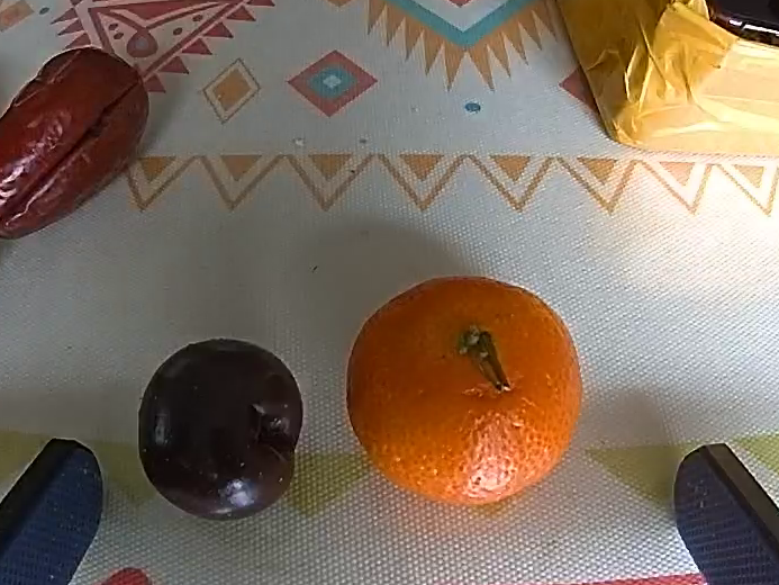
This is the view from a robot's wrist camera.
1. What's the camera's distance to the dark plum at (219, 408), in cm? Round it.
10 cm.
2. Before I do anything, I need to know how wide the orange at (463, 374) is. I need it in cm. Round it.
3 cm.
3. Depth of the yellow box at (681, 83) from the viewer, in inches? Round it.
5 in.
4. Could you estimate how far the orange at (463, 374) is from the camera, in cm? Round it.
9 cm.
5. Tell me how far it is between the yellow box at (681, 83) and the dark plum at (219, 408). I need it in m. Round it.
0.11 m.
